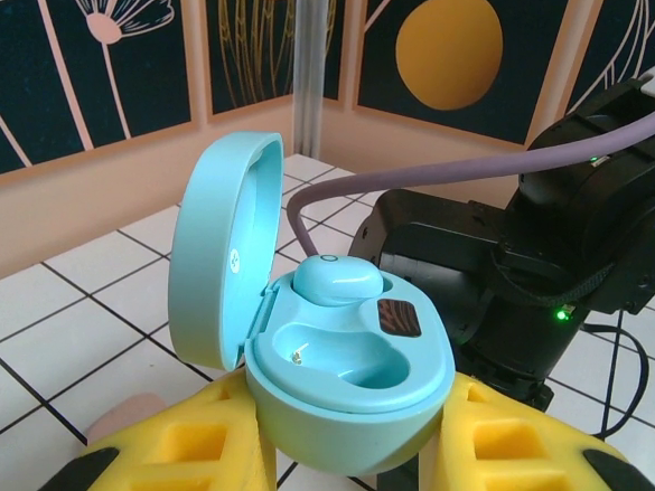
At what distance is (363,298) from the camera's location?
0.103 meters

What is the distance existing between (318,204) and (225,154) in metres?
0.626

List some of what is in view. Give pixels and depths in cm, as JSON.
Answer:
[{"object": "case", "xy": [349, 361], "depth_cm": 8.9}]

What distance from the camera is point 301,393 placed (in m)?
0.074

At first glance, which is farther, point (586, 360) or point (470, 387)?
point (586, 360)

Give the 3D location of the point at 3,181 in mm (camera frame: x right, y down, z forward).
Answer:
(-351, -69, 482)

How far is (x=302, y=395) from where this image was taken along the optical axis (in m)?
0.074

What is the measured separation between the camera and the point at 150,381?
39.8cm

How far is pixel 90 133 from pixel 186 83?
0.160m

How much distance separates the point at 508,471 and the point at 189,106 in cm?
67.8

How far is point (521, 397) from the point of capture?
23.4 cm

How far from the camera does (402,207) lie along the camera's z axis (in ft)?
0.660

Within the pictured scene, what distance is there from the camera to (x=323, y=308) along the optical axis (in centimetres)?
10.0

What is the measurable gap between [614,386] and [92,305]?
0.541m

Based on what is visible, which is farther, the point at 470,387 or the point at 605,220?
the point at 605,220

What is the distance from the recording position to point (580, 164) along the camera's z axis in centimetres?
18.9

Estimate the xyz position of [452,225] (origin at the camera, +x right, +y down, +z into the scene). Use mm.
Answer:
(56, -9, 197)
